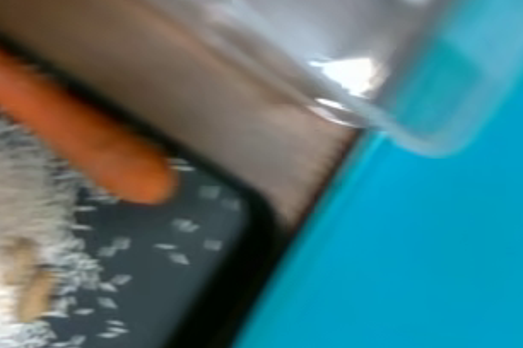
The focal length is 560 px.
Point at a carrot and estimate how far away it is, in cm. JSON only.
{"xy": [115, 157], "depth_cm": 23.8}
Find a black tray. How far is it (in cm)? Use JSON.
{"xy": [195, 284], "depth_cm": 29.1}
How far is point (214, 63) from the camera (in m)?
0.272
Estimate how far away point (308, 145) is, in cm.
29.9
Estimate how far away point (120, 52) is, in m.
0.256
